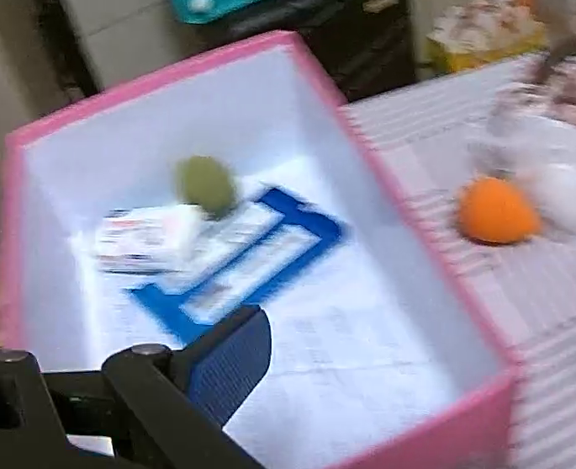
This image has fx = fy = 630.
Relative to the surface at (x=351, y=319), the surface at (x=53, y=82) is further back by 93.1 centimetres.
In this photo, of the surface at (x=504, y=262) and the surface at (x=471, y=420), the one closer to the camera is the surface at (x=471, y=420).
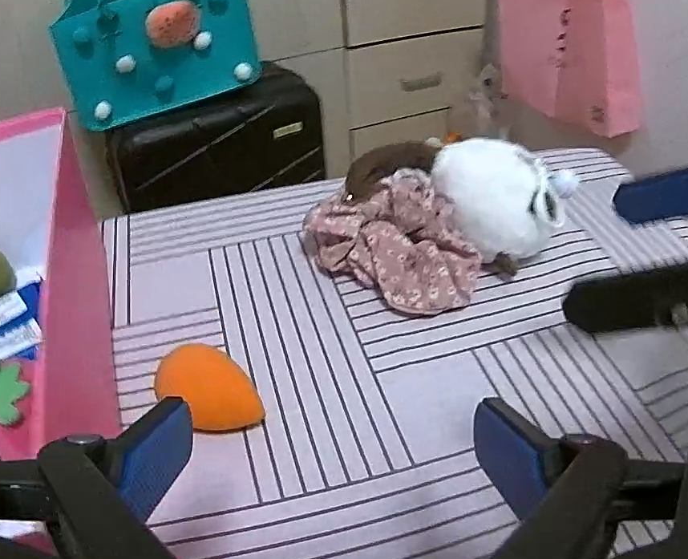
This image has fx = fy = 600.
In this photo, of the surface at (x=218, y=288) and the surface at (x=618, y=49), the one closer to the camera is the surface at (x=218, y=288).
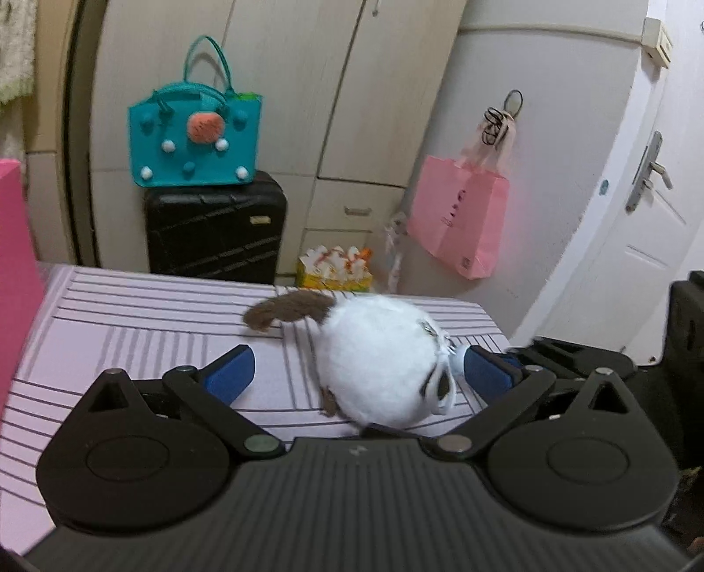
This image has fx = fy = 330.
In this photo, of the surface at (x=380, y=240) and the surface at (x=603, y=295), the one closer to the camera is the surface at (x=603, y=295).
